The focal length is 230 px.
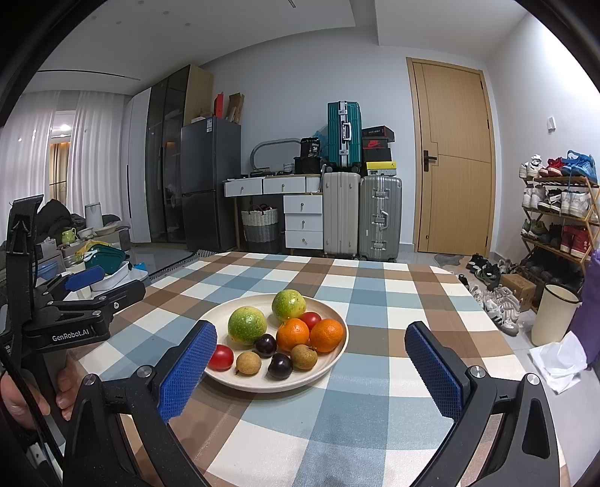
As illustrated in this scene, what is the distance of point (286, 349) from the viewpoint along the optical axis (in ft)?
0.825

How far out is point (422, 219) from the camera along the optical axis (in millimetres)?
2343

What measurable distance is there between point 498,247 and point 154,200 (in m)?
4.534

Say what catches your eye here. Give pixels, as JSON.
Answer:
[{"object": "white bin", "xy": [551, 314]}, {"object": "shoe rack", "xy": [554, 224]}, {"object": "cream plate", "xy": [330, 359]}]

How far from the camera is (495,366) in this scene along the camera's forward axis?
198mm

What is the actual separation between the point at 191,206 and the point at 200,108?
1.384 meters

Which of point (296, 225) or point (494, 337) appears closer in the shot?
point (494, 337)

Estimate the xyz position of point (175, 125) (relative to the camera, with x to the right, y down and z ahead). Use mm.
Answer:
(-1828, -1804, 2313)

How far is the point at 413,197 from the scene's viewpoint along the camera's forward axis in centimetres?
230.8

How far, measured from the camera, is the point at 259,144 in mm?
2457

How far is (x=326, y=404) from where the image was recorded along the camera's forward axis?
7.52 inches

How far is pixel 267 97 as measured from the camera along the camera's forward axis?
7.687 feet

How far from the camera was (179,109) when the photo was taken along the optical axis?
2.245 m

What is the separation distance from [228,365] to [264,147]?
2.660 m

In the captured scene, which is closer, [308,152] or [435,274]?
[435,274]

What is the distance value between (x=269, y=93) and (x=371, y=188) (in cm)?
184.3

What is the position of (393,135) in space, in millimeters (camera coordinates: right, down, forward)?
(899, -1357, 2132)

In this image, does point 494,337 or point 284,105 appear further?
point 284,105
